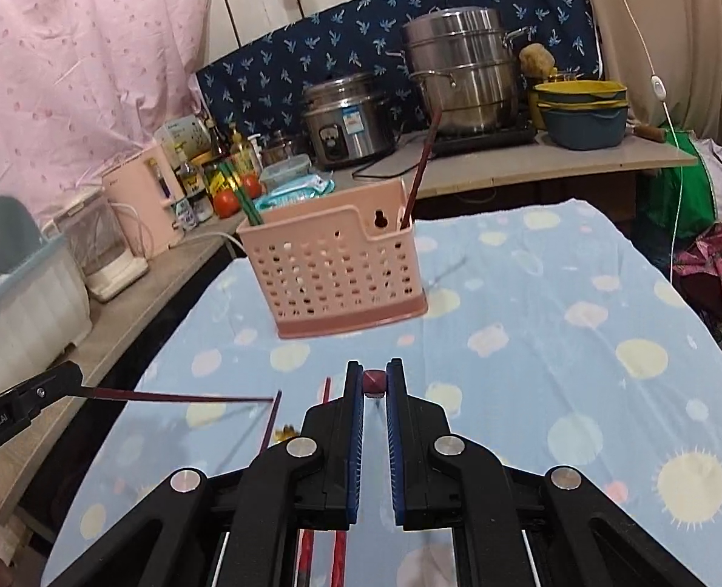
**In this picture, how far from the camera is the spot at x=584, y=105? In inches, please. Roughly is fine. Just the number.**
24

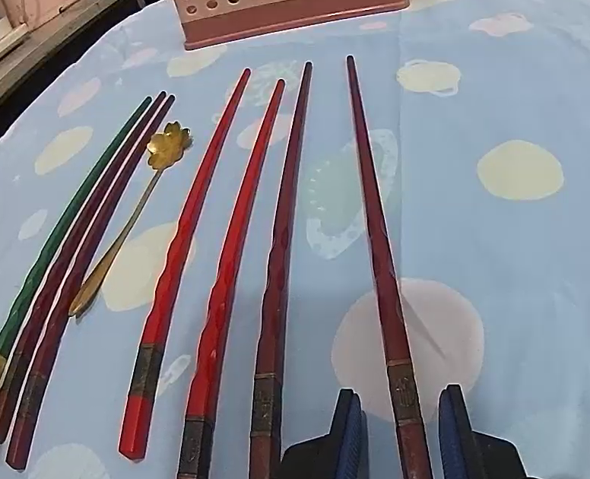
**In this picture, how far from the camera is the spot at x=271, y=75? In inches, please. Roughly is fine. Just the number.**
11

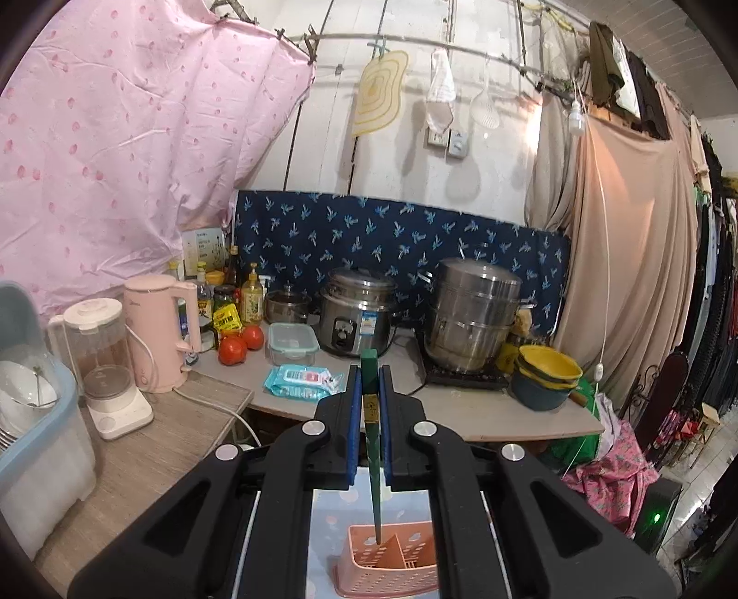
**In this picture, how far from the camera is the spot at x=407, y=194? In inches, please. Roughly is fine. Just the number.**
45

